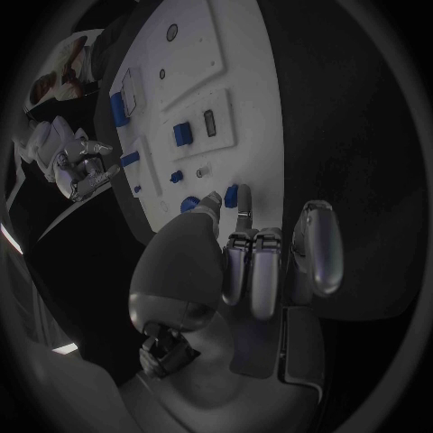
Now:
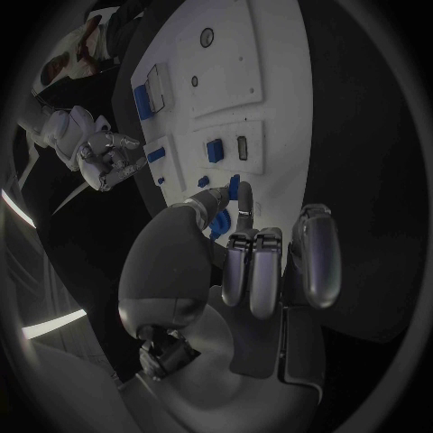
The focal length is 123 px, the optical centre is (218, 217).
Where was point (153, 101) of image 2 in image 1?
[127, 105]
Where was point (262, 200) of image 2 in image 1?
[238, 179]
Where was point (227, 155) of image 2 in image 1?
[196, 136]
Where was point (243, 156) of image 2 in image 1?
[211, 132]
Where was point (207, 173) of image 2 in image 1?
[179, 167]
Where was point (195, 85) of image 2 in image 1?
[162, 77]
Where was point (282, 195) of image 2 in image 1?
[260, 164]
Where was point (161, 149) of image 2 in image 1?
[135, 153]
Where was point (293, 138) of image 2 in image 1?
[260, 97]
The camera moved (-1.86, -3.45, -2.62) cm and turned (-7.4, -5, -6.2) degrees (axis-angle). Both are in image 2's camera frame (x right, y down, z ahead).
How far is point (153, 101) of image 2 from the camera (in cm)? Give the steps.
Same point in image 1: (127, 105)
Lens distortion: too large to triangulate
Depth by eye ≈ 17.5 cm
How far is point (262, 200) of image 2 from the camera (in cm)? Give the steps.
Same point in image 1: (238, 179)
Lens distortion: too large to triangulate
Depth by eye ≈ 16.7 cm
